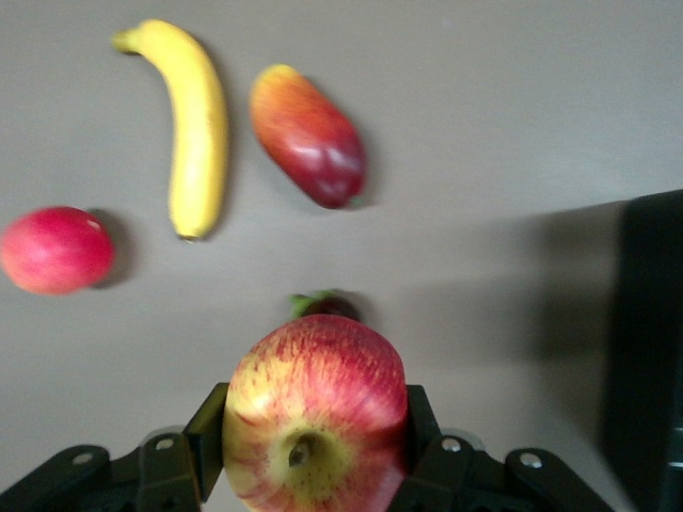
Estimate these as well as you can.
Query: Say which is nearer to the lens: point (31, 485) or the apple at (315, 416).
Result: point (31, 485)
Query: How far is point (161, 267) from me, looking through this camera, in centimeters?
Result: 38cm
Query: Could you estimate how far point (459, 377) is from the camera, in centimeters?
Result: 36cm
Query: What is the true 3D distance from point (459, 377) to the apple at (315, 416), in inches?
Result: 10in
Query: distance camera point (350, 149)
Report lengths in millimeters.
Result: 305mm
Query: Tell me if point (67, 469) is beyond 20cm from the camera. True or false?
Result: false
